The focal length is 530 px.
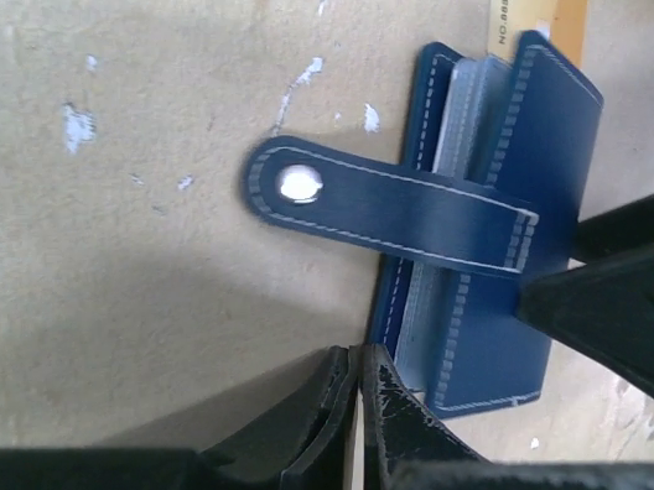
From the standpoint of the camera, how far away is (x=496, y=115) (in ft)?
0.469

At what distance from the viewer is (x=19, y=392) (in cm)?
10.9

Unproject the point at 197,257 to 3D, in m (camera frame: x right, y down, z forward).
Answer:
(-0.029, 0.003, 0.125)

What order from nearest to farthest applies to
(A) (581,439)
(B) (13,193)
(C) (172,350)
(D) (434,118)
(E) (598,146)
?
1. (B) (13,193)
2. (C) (172,350)
3. (D) (434,118)
4. (E) (598,146)
5. (A) (581,439)

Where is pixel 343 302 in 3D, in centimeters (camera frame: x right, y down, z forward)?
(0.5, 1.6, 15.0)

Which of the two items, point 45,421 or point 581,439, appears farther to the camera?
point 581,439

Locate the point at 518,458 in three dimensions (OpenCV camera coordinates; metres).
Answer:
(0.082, 0.092, 0.217)

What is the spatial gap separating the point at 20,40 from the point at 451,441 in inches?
3.94

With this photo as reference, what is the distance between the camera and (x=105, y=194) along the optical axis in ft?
0.367

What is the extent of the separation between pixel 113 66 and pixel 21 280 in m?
0.044

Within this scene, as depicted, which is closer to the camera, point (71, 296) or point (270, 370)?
point (71, 296)

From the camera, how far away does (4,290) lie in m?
0.105

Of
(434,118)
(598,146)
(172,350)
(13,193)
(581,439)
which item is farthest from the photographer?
(581,439)

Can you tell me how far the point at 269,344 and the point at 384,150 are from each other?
6.1cm

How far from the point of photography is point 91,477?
0.033 metres

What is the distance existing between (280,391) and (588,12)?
0.174m

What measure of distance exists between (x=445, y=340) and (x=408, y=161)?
0.051m

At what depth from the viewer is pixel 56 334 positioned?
0.111m

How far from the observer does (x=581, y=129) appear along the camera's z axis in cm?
15.6

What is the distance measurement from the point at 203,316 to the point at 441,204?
2.50 inches

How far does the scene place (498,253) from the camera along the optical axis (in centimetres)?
14.0

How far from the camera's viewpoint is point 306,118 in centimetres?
13.4

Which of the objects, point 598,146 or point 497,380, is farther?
point 598,146
